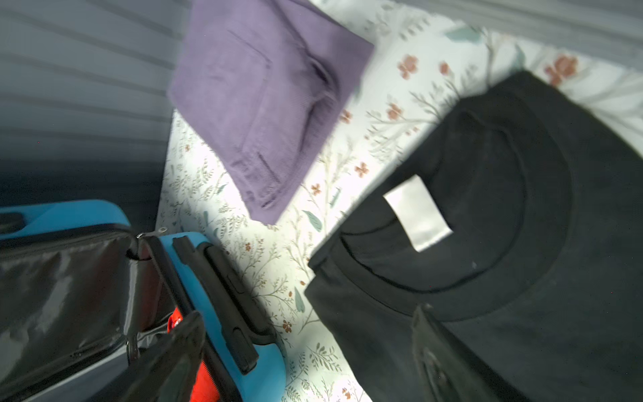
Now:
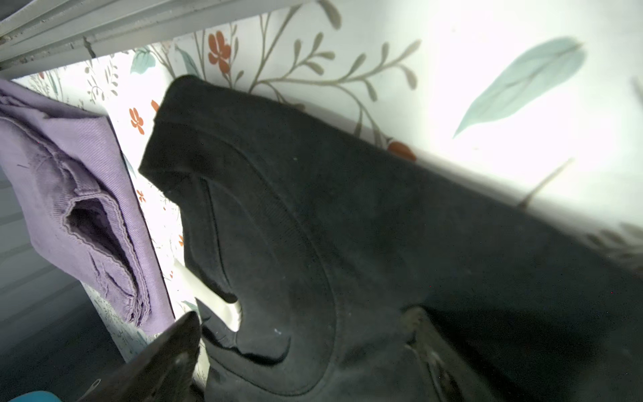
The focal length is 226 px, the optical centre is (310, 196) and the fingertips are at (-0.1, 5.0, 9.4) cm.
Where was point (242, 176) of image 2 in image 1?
[541, 154]
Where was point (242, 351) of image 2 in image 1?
[377, 271]
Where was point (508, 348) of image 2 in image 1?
out of view
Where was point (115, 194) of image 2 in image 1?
[337, 104]
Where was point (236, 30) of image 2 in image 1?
[595, 66]
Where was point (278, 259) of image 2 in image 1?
[526, 219]
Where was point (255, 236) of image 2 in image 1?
[515, 194]
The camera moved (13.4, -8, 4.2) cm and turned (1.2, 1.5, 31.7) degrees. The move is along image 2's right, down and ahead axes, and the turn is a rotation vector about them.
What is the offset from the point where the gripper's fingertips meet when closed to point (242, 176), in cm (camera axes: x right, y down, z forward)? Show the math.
Same point in image 1: (541, 154)
Lens distortion: small
Corrected for the turn = (541, 154) rotated by (-1.2, -1.5, -31.7) degrees = (475, 50)
Shift in x = 475 - 242 = 233 px
Pixels from centre = 475 - 310 = 165 px
Depth = (focal length * move right - pixels from centre * move ahead) / shift = (226 * 13.4 - 165 * 4.2) / 233 = (3028.4 - 693) / 233 = 2335.4 / 233 = 10.0 cm
Right of the camera = (x - centre x) * depth / focal length = (242 - 310) * 10.0 / 226 = -3.0 cm
Down from the camera = (y - centre y) * depth / focal length = (176 - 196) * 10.0 / 226 = -0.9 cm
Offset = (right, down, depth) - fingertips = (-3.0, -0.9, 10.0) - (-0.1, 5.0, 9.4) = (-2.9, -5.9, 0.6) cm
Would the fingertips close on that exact spot? no
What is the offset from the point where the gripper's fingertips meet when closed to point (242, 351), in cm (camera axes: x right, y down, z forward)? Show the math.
Same point in image 1: (377, 271)
Lens distortion: small
Corrected for the turn = (377, 271) rotated by (-1.2, -1.5, -31.7) degrees = (402, 231)
Shift in x = 402 - 242 = 160 px
Pixels from centre = 402 - 310 = 92 px
Depth = (focal length * move right - pixels from centre * move ahead) / shift = (226 * 13.4 - 92 * 4.2) / 160 = (3028.4 - 386.4) / 160 = 2642 / 160 = 16.5 cm
Right of the camera: about -4.9 cm
Down from the camera: about 10.6 cm
Offset = (right, down, depth) - fingertips = (-4.9, 10.6, 16.5) - (-0.1, 5.0, 9.4) = (-4.8, 5.6, 7.1) cm
Would the fingertips close on that exact spot? no
